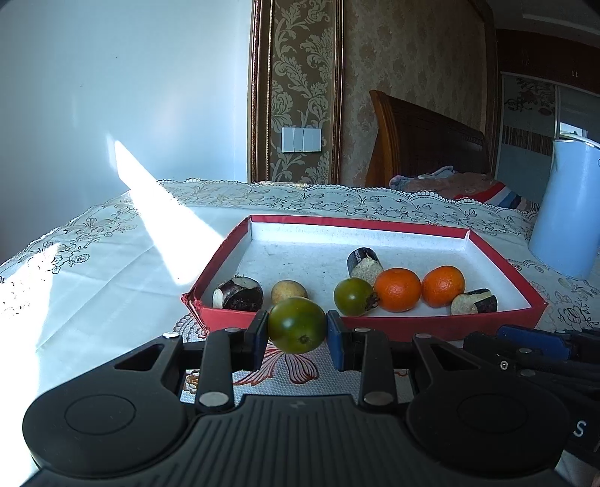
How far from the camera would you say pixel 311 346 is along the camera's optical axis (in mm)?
138

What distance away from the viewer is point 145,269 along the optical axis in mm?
290

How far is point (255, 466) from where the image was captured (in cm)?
4.0

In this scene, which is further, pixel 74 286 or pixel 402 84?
pixel 402 84

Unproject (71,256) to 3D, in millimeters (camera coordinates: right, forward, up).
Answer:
(-316, 302, -10)

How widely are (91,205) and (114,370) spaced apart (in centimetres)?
86.5

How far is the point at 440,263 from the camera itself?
0.32 m

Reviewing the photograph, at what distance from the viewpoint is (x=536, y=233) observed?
1.198ft

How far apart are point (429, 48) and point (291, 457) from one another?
2005 mm

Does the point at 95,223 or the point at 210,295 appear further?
the point at 95,223

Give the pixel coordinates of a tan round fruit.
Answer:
(288, 291)

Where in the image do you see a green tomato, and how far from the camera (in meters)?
(354, 296), 0.220 meters

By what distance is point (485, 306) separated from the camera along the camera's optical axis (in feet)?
0.64

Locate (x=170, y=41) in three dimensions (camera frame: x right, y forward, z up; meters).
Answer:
(-0.385, 0.619, 0.636)

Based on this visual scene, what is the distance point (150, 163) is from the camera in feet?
2.50

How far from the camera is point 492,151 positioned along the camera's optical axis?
2.43 metres

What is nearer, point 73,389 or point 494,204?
point 73,389

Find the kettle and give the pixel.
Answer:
(569, 210)

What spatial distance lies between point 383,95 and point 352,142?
0.31m

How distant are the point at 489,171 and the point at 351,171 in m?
1.91
